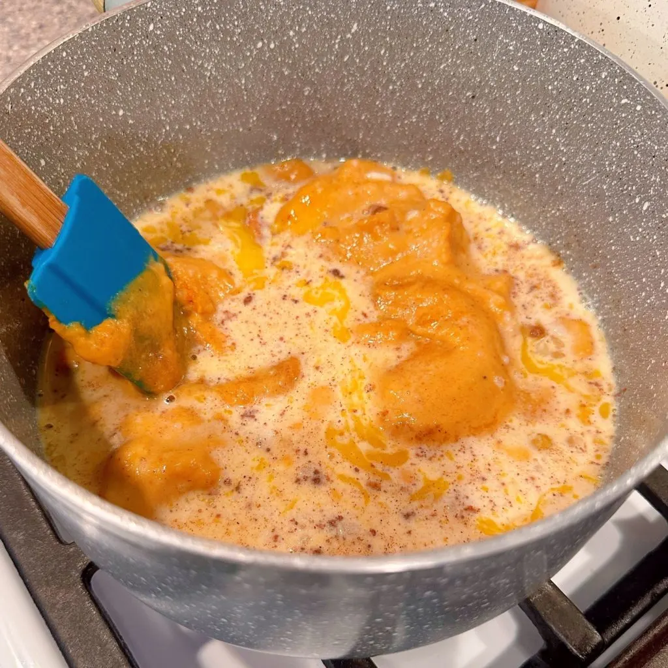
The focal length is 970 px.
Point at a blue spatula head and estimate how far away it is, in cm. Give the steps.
Pixel: (87, 258)
Edge pixels: (64, 324), (109, 199)
Span in the image = √((109 - 64)² + (324 - 199)²) = 133 px
True span ≈ 4.8 cm
Distance from the camera = focal length · true span / span in the image = 970 · 4.8 / 133 = 35.0 cm
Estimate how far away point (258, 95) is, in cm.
44.4
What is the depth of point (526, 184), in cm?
45.1
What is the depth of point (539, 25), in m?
0.401
